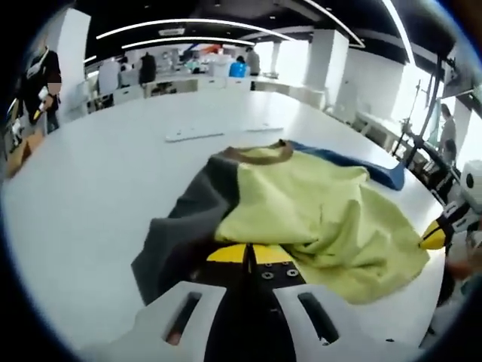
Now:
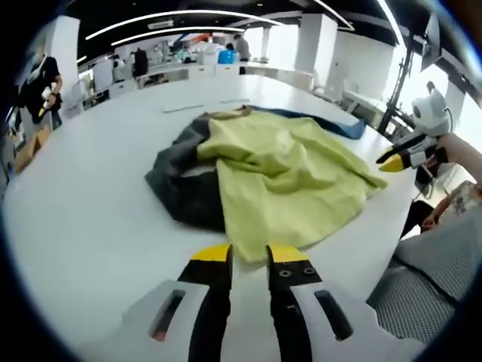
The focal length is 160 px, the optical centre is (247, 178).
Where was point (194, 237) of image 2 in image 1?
out of view
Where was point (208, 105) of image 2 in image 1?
[227, 134]
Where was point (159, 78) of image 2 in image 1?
[167, 87]
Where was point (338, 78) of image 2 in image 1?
[349, 97]
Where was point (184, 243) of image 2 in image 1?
out of view
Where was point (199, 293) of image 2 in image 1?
on the gripper
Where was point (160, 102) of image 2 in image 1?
[164, 122]
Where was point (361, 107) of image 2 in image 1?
[373, 129]
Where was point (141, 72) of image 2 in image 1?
[148, 78]
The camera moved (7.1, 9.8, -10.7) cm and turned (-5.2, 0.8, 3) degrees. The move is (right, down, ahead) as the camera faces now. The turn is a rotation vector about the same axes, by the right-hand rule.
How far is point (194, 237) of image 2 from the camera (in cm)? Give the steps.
In image 1: out of view, so can't triangulate
Depth by eye ≈ 16.6 cm
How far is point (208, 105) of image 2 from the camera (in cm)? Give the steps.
In image 1: (227, 134)
Lens distortion: too large to triangulate
Depth by eye ≈ 44.3 cm
